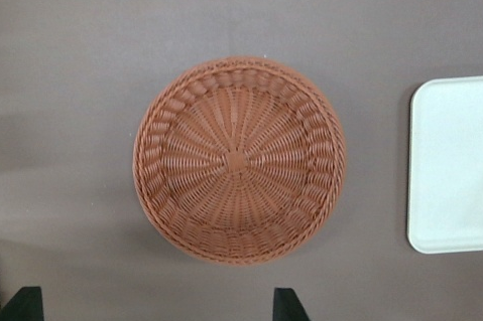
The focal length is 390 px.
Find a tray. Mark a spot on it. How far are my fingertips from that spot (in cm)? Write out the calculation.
Where the fingertips would meet: pixel (161, 293), depth ≈ 16.3 cm
Tray: pixel (460, 164), depth ≈ 58.7 cm
Forward = object depth - fingertip depth = 58.7 - 16.3 = 42.4 cm
Right of the fingertips ≈ 42.0 cm
Down from the fingertips ≈ -5.8 cm
Straight-line distance = sqrt(forward^2 + right^2 + down^2) = sqrt(42.4^2 + 42.0^2 + (-5.8)^2) = 60.0 cm
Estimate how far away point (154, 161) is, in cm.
56.6
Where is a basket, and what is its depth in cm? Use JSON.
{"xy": [237, 161], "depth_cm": 57.9}
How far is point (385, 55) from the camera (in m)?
0.563
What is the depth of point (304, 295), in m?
0.630
